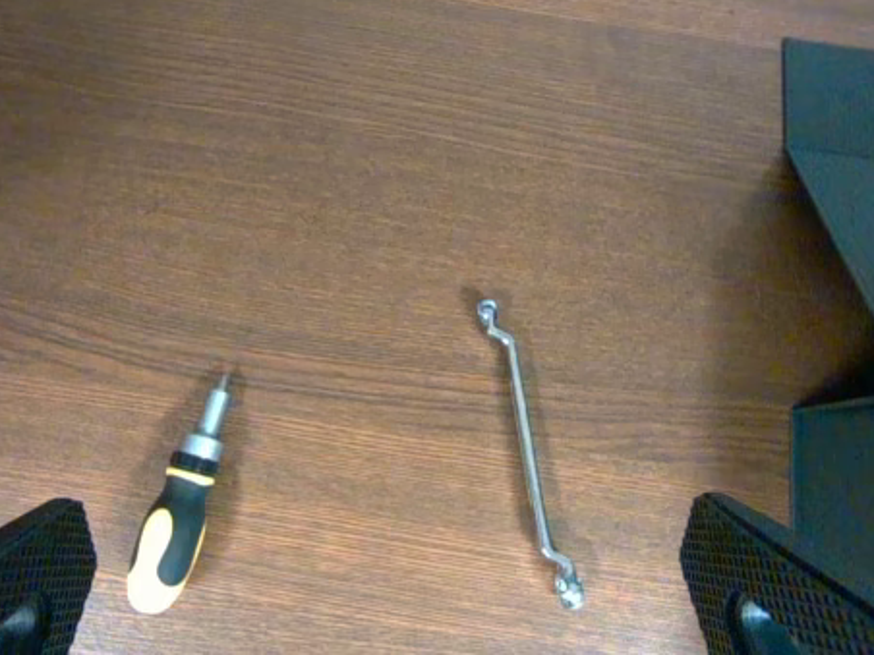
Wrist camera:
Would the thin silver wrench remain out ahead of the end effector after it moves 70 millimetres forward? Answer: Yes.
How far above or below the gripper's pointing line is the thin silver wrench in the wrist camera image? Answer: It's 193 millimetres down.
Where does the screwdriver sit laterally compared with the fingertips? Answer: From here, 104 millimetres left.
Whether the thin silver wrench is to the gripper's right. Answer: Yes.
